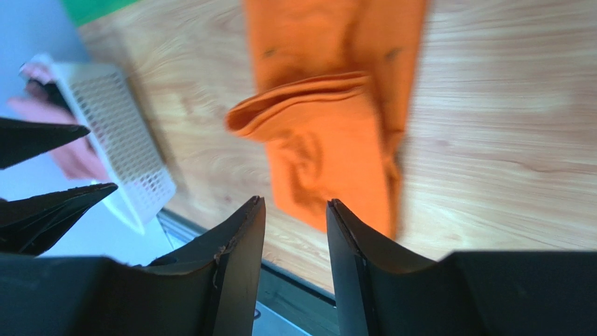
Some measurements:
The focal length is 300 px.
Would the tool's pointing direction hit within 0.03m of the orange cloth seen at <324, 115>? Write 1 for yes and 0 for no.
0
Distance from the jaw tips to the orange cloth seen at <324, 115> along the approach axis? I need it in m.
Approx. 0.124m
